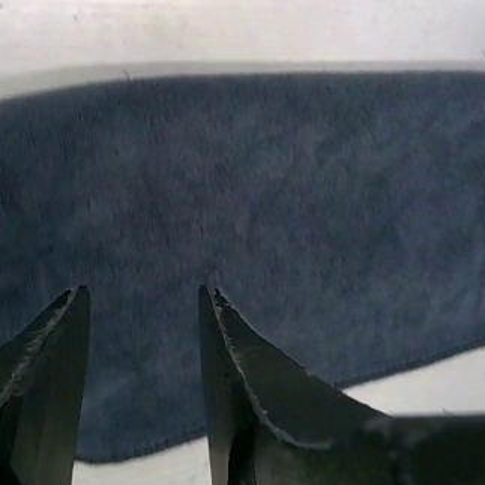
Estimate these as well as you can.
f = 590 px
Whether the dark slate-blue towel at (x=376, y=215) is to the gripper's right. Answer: Yes
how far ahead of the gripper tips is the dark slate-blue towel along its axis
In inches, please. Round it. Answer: Approx. 3 inches
